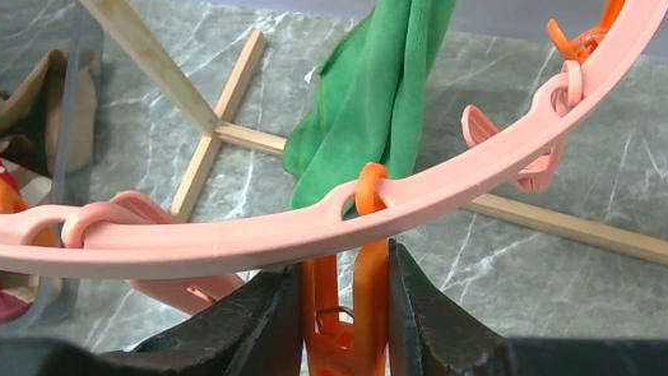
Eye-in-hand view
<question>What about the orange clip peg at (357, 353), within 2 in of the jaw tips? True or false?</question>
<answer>True</answer>
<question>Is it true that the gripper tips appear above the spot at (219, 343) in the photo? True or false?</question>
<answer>True</answer>
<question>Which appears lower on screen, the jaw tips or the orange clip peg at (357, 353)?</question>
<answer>The orange clip peg at (357, 353)</answer>
